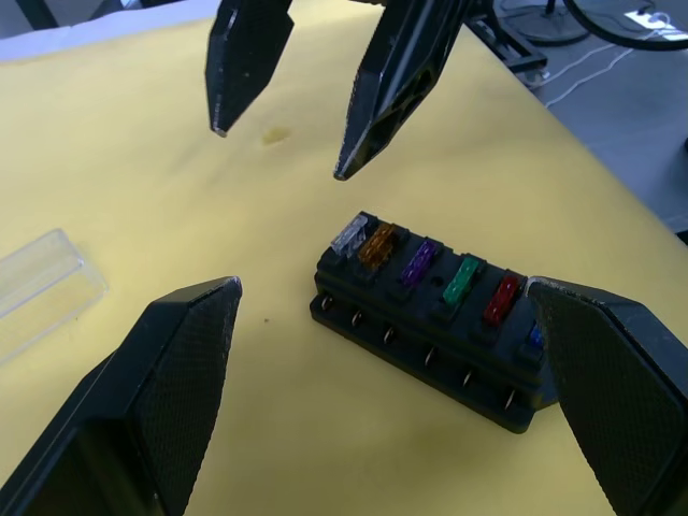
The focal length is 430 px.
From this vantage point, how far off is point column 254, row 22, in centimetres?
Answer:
It's roughly 15.1 centimetres from the lens.
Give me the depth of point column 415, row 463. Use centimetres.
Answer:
13.9 centimetres.
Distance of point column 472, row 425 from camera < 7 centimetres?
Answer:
no
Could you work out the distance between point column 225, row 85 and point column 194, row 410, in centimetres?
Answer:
I'd say 11.8 centimetres.
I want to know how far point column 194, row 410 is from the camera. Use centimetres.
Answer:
About 7.3 centimetres from the camera.
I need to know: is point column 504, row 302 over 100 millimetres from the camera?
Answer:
yes
